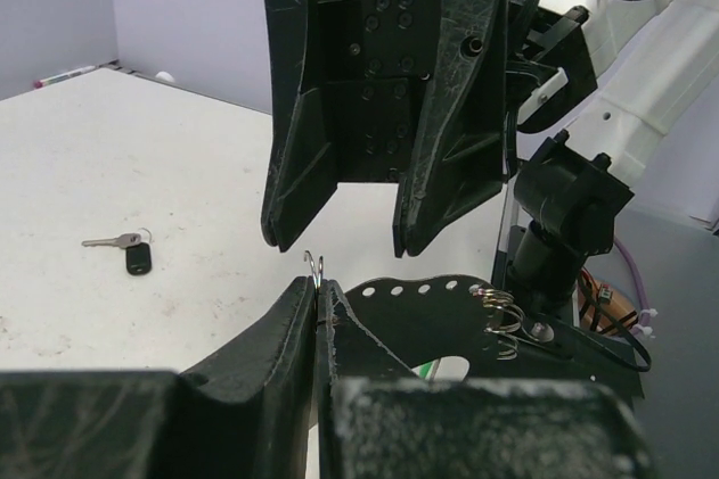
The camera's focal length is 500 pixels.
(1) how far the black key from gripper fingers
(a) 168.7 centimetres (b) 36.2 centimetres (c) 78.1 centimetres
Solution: b
